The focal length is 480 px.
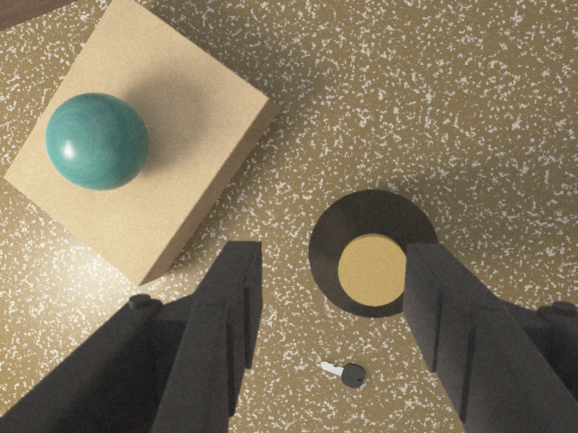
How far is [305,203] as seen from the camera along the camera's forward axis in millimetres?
385

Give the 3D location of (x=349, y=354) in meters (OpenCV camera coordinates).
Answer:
(0.049, 0.111, 0.387)

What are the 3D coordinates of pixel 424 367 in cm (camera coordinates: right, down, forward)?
(10.7, 11.9, 37.7)

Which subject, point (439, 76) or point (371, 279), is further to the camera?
point (439, 76)

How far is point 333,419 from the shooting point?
39.2 cm

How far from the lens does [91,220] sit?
0.368m

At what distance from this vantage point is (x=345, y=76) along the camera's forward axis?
14.73 inches

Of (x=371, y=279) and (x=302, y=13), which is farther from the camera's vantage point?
(x=302, y=13)

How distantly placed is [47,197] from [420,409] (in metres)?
0.338

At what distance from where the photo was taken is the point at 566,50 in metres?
0.347

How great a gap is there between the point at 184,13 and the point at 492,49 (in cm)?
24.4

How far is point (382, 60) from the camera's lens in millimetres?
369

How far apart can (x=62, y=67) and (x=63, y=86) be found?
0.061 meters

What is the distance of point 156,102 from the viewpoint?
0.354m

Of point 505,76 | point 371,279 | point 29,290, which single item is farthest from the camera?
point 29,290

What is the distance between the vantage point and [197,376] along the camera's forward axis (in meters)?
0.074

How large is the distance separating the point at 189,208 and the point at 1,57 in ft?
0.774
